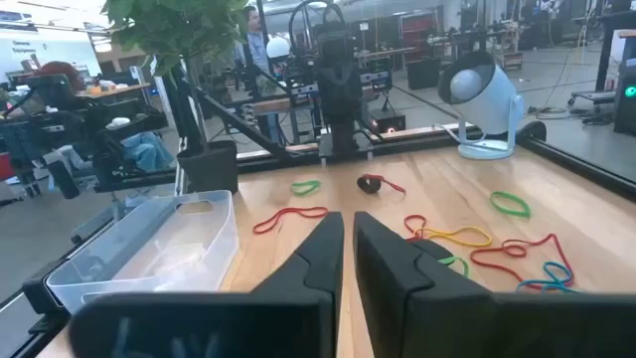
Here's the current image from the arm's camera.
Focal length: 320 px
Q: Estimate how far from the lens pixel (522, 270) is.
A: Close to 34.7 centimeters.
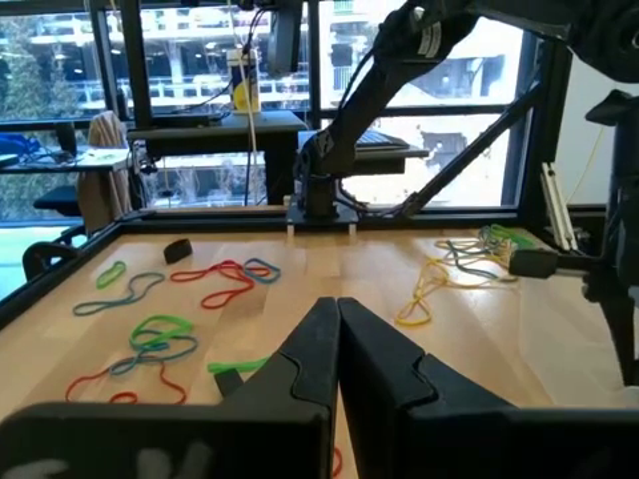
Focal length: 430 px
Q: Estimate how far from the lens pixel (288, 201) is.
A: Close to 84.2 centimeters.
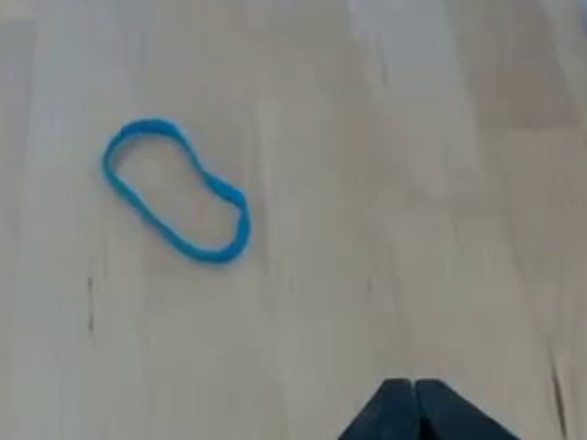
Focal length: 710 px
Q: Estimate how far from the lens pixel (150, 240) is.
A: Close to 27.3 centimeters.
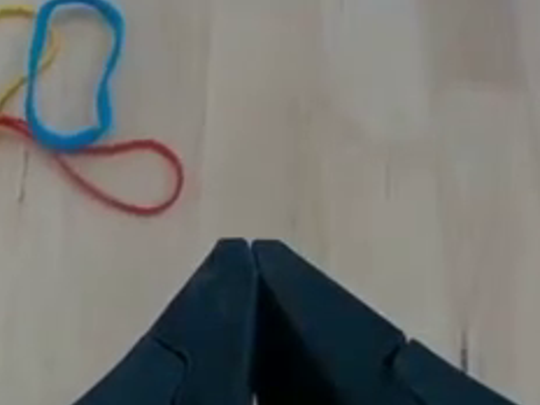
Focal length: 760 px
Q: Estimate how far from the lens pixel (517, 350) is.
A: Close to 29.2 centimeters.
